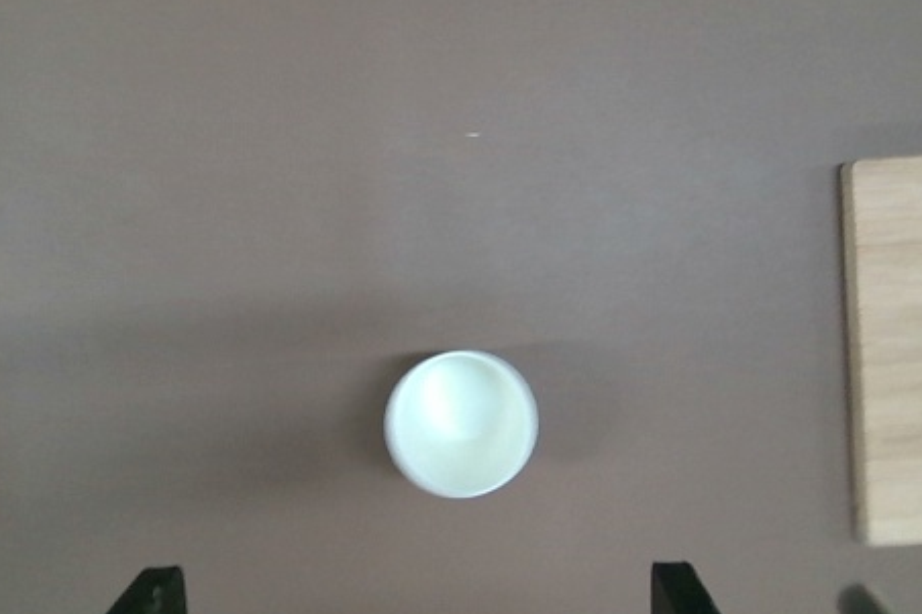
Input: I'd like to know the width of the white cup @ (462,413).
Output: 8.0 cm.
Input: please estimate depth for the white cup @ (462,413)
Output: 45.9 cm.
